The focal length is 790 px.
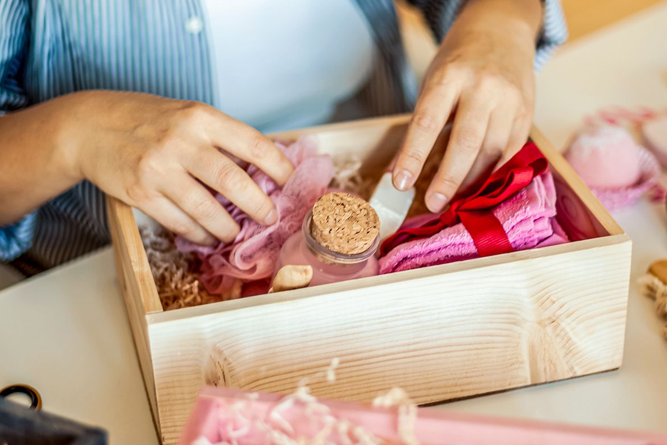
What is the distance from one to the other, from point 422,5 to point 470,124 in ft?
1.46

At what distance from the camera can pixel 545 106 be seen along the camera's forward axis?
102 cm

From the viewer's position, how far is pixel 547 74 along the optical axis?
3.57 feet

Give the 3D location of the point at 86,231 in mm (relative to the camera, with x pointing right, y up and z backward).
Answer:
(-319, -12, -1025)

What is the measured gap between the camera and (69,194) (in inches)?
38.6

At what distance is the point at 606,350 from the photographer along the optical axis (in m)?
0.65

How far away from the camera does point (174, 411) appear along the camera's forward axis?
1.95 ft

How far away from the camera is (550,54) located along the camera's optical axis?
3.34 feet

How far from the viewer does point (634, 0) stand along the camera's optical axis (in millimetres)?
2511

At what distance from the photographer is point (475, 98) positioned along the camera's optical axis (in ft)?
2.39

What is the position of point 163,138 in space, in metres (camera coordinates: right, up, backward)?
(-0.14, 0.07, -0.66)

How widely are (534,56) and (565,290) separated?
0.39 metres

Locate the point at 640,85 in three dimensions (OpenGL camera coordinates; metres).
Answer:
(0.41, 0.18, -1.05)

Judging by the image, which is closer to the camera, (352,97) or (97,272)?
(97,272)

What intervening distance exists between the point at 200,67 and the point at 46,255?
327mm

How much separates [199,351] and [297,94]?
0.56m

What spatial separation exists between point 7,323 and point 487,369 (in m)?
0.44

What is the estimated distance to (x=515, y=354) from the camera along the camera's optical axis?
0.63 meters

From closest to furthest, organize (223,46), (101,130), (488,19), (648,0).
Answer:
(101,130)
(488,19)
(223,46)
(648,0)

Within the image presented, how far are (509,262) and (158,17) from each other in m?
0.55

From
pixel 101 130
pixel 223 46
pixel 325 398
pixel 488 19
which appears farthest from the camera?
pixel 223 46

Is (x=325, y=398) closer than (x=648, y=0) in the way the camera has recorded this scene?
Yes

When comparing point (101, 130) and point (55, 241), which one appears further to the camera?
point (55, 241)
